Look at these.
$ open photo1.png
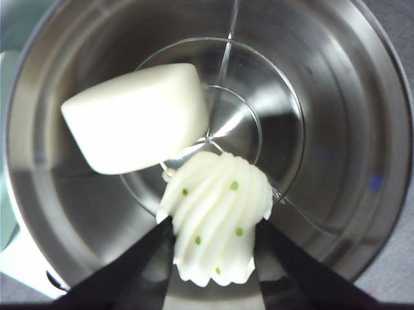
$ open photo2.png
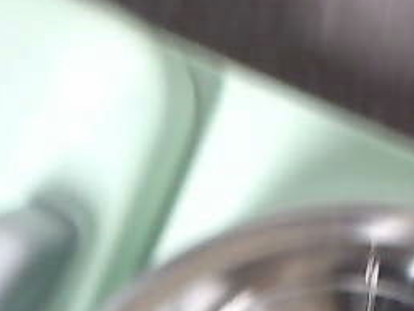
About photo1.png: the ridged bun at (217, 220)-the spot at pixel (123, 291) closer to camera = the spot at pixel (123, 291)
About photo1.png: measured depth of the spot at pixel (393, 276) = 26.7 cm
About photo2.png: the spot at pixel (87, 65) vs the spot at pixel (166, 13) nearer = the spot at pixel (87, 65)
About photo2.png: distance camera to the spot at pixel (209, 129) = 21.5 cm
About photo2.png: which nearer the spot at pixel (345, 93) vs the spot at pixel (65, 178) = the spot at pixel (65, 178)
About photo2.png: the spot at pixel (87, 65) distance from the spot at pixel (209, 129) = 4.0 cm
